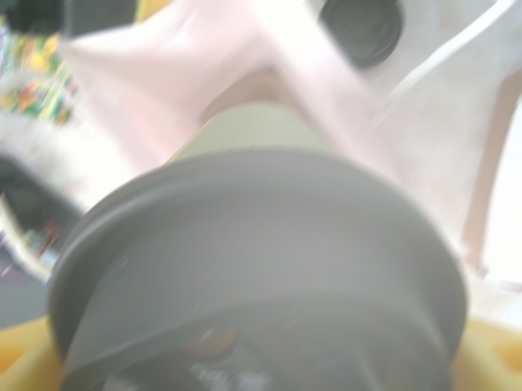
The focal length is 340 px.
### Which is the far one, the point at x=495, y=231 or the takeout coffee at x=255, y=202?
point at x=495, y=231

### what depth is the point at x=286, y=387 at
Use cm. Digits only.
7.5

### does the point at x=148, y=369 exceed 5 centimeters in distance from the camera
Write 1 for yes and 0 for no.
1

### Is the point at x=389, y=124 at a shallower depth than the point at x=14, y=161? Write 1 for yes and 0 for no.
1

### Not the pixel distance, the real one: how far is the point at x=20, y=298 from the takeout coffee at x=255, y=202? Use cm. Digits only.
62.3

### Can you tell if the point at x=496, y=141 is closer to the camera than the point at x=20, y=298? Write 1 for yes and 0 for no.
1

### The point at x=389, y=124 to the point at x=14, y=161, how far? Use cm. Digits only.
53.7

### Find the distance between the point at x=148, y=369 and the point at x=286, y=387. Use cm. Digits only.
3.1

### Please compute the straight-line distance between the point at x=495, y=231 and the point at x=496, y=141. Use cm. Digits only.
9.2

